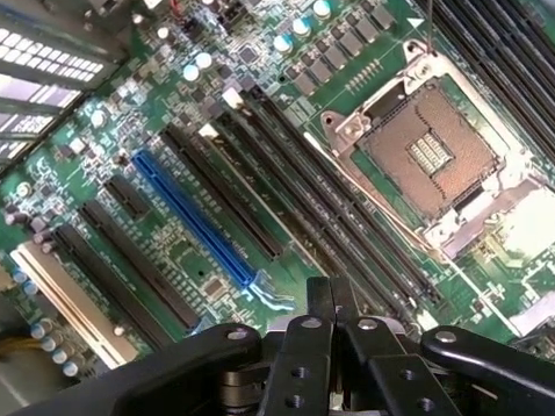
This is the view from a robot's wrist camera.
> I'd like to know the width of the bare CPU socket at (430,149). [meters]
The bare CPU socket at (430,149) measures 0.048 m across.
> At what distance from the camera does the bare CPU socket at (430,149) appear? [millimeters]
From the viewpoint of this photo, the bare CPU socket at (430,149) is 237 mm away.
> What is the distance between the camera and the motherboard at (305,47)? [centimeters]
The motherboard at (305,47) lies at roughly 23.7 cm from the camera.
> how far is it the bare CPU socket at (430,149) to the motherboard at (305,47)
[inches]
The motherboard at (305,47) lies at a distance from the bare CPU socket at (430,149) of about 3.3 in.
